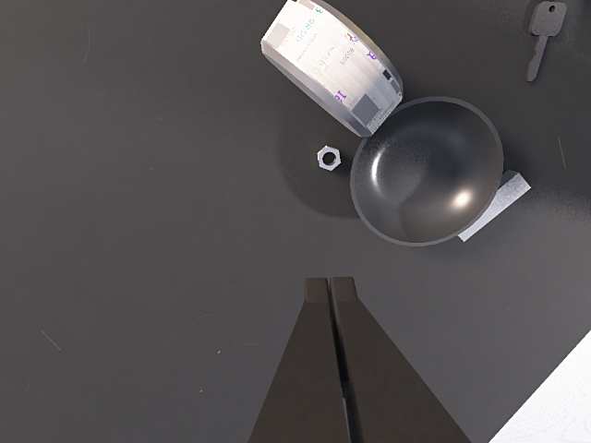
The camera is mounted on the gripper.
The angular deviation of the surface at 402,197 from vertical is 90 deg.
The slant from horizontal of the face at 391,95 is 48 deg.
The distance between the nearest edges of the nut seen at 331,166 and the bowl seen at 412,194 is 14mm.
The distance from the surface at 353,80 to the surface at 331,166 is 94mm.
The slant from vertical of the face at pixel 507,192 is 90 deg.
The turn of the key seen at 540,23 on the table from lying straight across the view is 86 deg.
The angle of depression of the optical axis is 70 deg.
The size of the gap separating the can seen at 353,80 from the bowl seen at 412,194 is 3mm.
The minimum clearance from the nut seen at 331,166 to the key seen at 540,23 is 143mm.
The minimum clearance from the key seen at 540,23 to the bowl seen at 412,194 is 51mm.
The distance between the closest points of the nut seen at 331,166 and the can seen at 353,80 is 20mm.
